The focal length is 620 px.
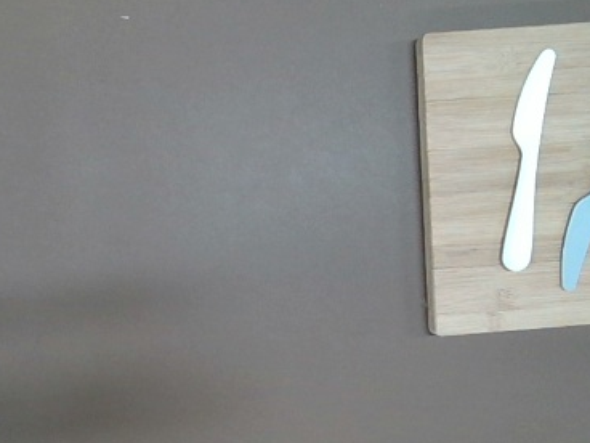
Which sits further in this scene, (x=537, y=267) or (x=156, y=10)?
(x=537, y=267)

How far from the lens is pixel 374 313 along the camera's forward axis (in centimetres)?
51.5

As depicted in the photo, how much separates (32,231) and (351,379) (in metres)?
0.28

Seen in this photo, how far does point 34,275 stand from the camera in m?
0.47

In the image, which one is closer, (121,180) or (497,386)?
(121,180)

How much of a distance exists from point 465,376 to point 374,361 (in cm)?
7.8

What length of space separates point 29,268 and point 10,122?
0.12 meters

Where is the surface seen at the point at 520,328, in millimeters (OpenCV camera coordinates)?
(180, 87, 518)

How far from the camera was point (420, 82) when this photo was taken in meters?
0.51

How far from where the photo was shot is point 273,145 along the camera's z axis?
0.50 meters

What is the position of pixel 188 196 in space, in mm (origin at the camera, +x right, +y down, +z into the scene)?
(-85, -19, 491)

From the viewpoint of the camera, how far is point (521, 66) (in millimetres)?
515

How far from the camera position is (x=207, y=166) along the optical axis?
49.3cm

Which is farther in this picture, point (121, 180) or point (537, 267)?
point (537, 267)

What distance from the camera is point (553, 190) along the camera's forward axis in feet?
1.71

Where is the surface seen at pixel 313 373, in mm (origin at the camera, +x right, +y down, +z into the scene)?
(15, 125, 507)

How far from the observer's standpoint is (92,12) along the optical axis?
47.9 centimetres

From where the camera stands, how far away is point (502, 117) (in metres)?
0.51

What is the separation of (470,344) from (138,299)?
10.85 inches

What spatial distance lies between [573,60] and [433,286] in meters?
0.20

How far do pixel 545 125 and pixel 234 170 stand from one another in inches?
9.66
